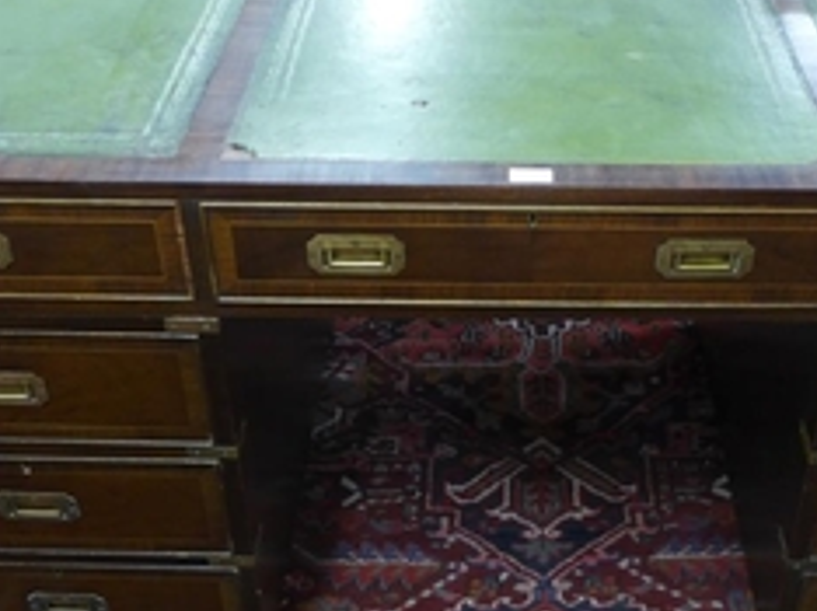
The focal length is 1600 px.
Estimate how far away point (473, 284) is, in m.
1.77
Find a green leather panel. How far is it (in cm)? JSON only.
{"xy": [525, 47], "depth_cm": 190.8}
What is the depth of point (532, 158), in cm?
171.0
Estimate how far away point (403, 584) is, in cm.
235.6
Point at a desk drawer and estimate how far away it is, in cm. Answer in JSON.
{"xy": [535, 256], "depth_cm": 174.7}
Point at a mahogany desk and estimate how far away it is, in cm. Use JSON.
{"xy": [514, 151], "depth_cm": 172.2}
